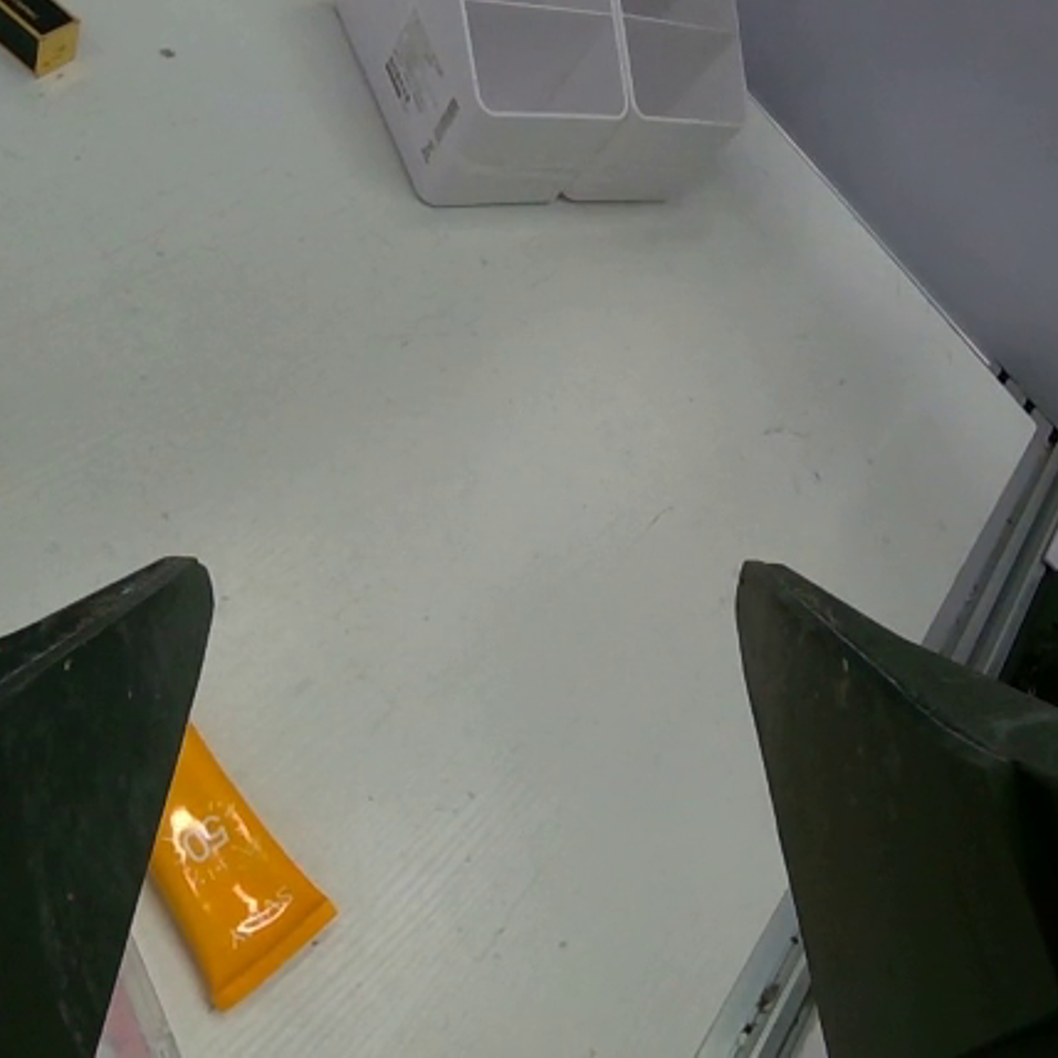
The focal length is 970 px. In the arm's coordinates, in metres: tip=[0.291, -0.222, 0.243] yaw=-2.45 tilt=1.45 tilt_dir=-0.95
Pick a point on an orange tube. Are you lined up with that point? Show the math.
Orange tube: at (231, 881)
Where the gripper would land if it went straight down: (185, 829)
Error right in the picture: about 0.017 m
Error up in the picture: about -0.014 m
Picture right, in the arm's axes = (cos(yaw), sin(yaw)) = (cos(-2.45), sin(-2.45)) = (-0.770, -0.638)
Picture up, in the arm's axes = (-sin(yaw), cos(yaw)) = (0.638, -0.770)
Move = error right * picture right + error up * picture up = 0.017 * (-0.770, -0.638) + (-0.014) * (0.638, -0.770) = (-0.022, 0.000) m
New position = tip + move = (0.291, -0.222) + (-0.022, 0.000) = (0.269, -0.222) m
Distance to move = sqrt((-0.022)^2 + 0.000^2) = 0.022 m
Lined up (within 0.02 m)? 0.022 >= 0.02, so no
